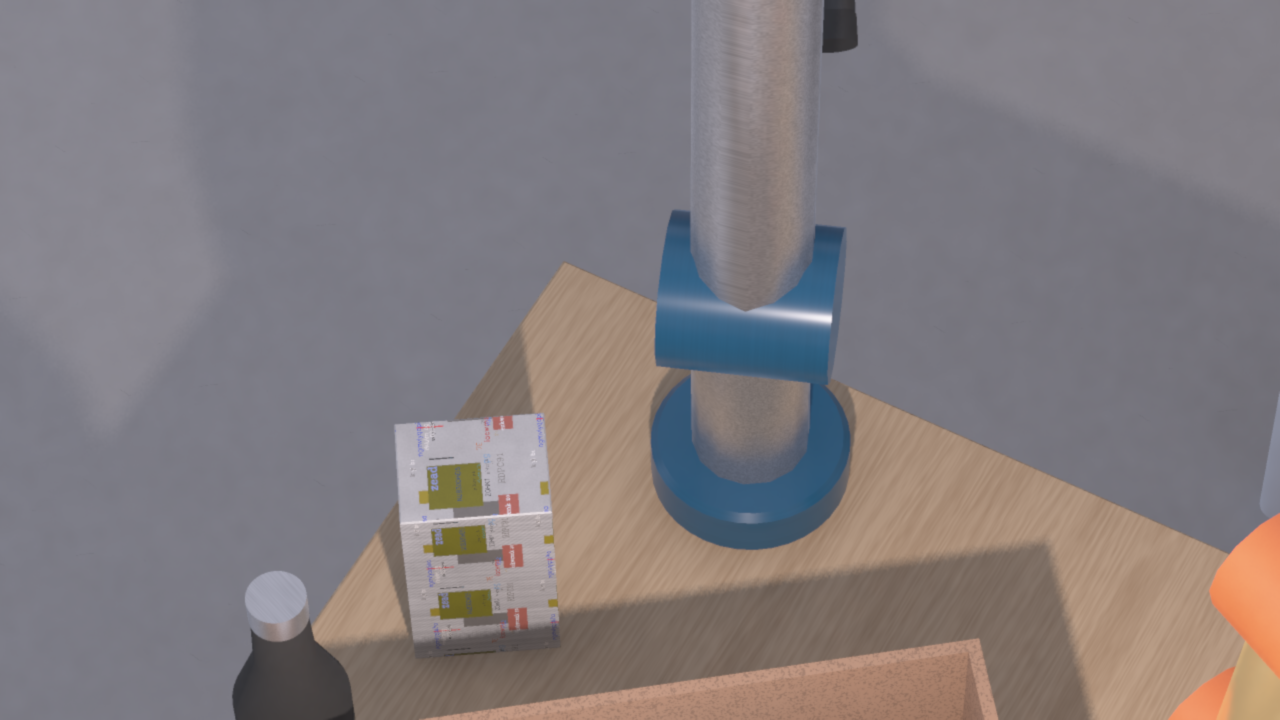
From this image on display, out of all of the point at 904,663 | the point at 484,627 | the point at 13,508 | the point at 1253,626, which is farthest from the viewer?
the point at 13,508

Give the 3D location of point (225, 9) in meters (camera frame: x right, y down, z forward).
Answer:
(-0.331, -0.280, 3.493)

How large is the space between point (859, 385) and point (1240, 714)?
121.7cm

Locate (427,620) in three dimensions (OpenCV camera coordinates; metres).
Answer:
(-0.114, 0.140, 2.342)

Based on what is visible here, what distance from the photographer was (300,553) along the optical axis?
319.7 cm

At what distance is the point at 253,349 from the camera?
10.835 ft

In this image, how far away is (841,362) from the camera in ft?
10.781

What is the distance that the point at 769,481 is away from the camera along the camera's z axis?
239.3 cm

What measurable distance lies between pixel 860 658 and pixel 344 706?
0.260m

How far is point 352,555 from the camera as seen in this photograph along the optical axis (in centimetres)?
319.6

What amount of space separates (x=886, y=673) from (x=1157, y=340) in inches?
45.65

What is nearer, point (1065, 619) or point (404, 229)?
point (1065, 619)

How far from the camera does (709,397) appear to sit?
234.2 centimetres

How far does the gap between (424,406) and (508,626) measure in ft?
3.043

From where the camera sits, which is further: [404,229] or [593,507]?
[404,229]

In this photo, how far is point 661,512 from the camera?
242.5 cm

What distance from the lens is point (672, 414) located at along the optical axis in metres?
2.420
